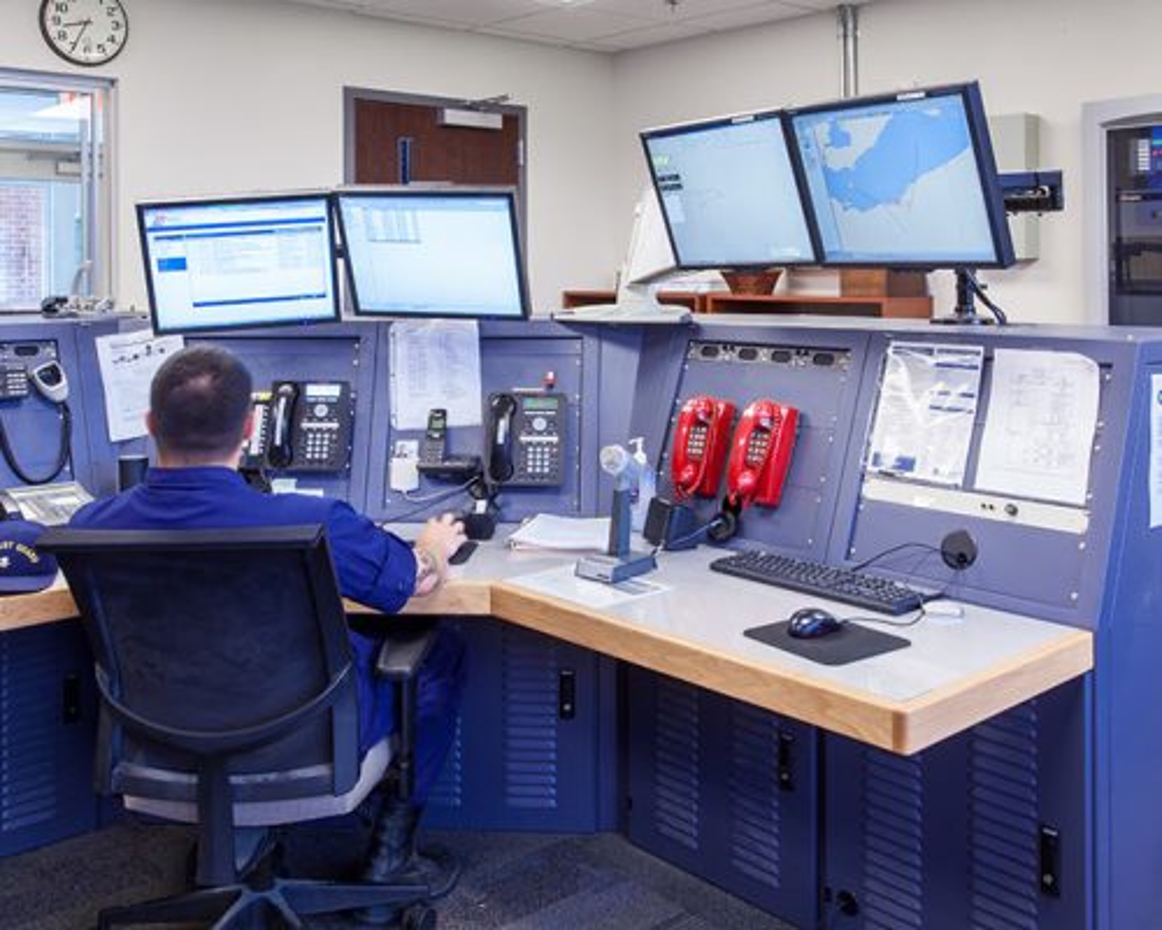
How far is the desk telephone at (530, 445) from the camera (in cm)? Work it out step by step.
Opposite edges: (527, 389), (527, 488)
Physical size across the line of sight ≈ 21.9 cm
Size in the image = 488 - 389 = 99 px
Focal length ≈ 1220 px
Depth = focal length · physical size / size in the image = 1220 · 21.9 / 99 = 269.9 cm
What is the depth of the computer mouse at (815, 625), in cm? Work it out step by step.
Opposite edges: (787, 622), (844, 622)
Physical size across the line of sight ≈ 8.5 cm
Size in the image = 844 - 787 = 57 px
Depth = focal length · physical size / size in the image = 1220 · 8.5 / 57 = 181.9 cm
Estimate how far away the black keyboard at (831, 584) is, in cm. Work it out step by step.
Opposite edges: (718, 557), (918, 608)
Physical size across the line of sight ≈ 34.9 cm
Size in the image = √((918 - 718)² + (608 - 557)²) = 206 px
Depth = focal length · physical size / size in the image = 1220 · 34.9 / 206 = 206.7 cm
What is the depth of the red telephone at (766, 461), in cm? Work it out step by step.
Opposite edges: (766, 399), (742, 509)
Physical size across the line of sight ≈ 21.5 cm
Size in the image = √((766 - 742)² + (509 - 399)²) = 113 px
Depth = focal length · physical size / size in the image = 1220 · 21.5 / 113 = 232.1 cm
